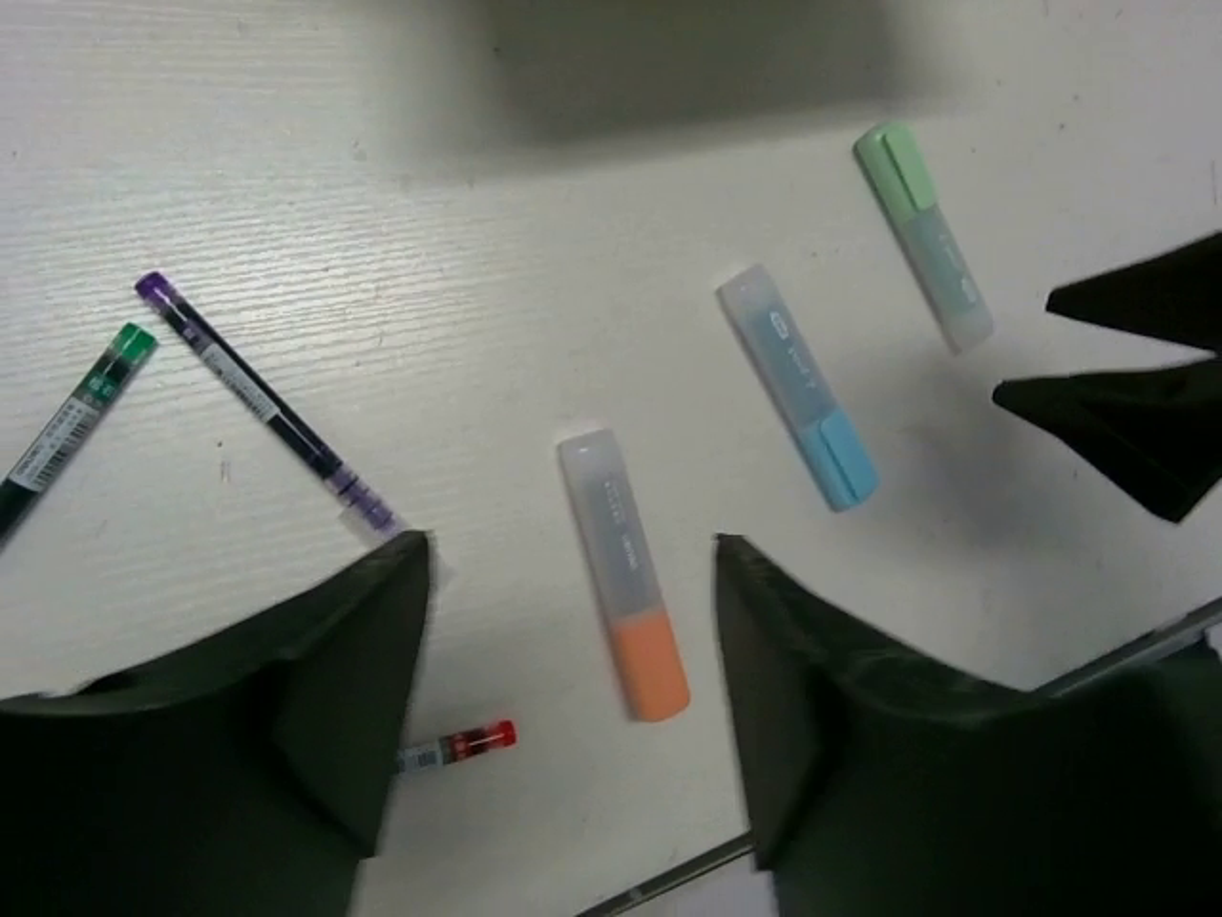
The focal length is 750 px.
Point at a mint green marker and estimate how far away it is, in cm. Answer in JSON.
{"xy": [888, 153], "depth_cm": 35.1}
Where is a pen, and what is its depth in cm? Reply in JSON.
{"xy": [155, 287], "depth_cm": 23.8}
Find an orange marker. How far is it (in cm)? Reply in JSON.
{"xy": [592, 459], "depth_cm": 29.6}
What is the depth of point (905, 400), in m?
0.37
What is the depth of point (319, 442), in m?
0.26
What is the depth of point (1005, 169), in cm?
39.8
